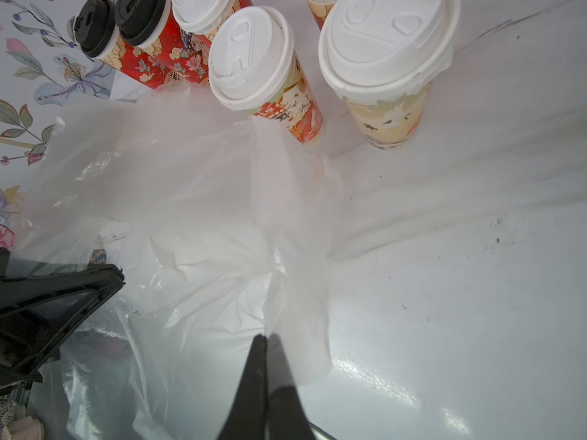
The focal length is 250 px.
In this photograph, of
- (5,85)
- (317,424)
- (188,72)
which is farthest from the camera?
(5,85)

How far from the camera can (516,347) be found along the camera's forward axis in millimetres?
270

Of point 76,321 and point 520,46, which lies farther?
point 520,46

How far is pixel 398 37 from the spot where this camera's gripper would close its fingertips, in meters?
0.185

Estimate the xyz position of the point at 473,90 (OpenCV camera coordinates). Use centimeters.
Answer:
(20.3, -13.8, 30.3)

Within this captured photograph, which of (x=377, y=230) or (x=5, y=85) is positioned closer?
(x=377, y=230)

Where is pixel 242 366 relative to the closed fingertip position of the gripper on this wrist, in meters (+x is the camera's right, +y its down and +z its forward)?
(-0.059, 0.135, 0.233)

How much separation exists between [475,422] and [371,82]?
320mm

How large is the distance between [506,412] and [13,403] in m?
1.053

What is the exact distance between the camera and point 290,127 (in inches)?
11.32

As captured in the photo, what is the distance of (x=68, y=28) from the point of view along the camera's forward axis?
55.4 cm

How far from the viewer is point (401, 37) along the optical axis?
0.525 ft

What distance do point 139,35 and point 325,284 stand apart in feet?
1.307

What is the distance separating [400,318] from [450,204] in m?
0.134

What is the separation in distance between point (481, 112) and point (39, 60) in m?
0.893

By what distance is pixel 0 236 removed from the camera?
519 millimetres

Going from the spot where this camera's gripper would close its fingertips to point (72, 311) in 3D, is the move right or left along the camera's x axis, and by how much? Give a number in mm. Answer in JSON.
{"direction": "left", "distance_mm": 120}

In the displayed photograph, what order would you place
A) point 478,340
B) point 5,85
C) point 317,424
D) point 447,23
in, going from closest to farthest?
point 447,23
point 478,340
point 317,424
point 5,85

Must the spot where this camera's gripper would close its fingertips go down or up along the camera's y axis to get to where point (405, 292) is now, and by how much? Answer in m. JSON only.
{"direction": "down", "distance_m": 0.031}

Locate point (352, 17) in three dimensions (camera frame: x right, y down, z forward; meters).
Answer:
(0.041, -0.133, 0.175)

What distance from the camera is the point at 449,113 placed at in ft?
1.016

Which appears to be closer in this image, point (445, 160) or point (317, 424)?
point (445, 160)

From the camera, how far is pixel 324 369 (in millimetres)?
332

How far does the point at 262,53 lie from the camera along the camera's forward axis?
199 mm

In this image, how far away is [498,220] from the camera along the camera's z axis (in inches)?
11.18

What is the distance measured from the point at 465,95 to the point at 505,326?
0.235 m

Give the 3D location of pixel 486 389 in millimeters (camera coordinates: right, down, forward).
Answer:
(189, 157, 275)
